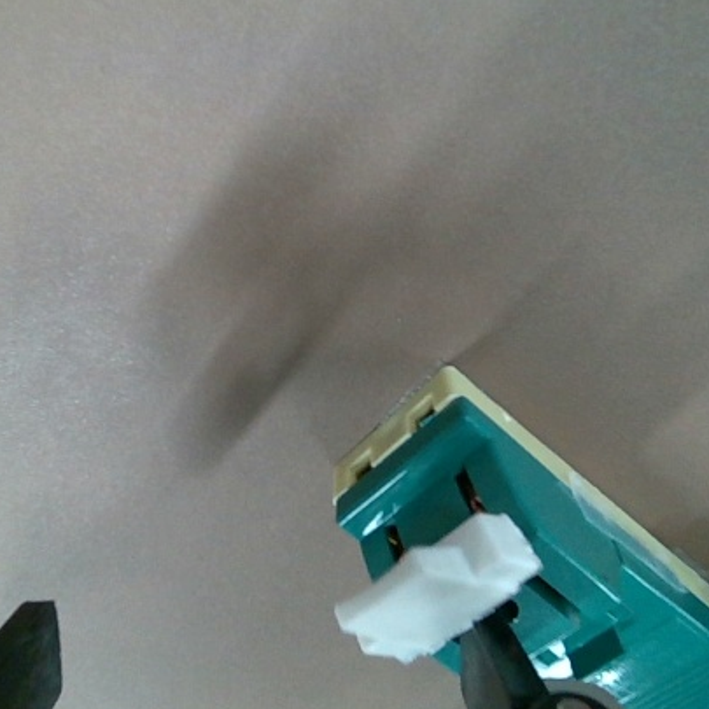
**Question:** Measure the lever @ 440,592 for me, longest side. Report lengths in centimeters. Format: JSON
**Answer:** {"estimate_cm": 4.0}

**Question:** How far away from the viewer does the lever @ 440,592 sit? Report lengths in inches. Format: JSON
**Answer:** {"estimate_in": 5.0}

